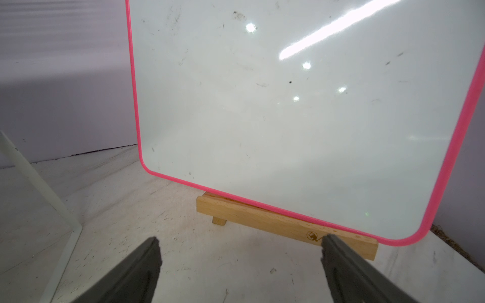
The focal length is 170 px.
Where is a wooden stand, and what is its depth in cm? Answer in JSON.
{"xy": [262, 217], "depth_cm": 18.9}
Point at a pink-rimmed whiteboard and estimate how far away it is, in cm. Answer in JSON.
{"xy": [288, 105], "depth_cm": 16.8}
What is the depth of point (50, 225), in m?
0.258
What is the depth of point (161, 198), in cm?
29.0
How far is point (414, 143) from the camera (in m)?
0.136
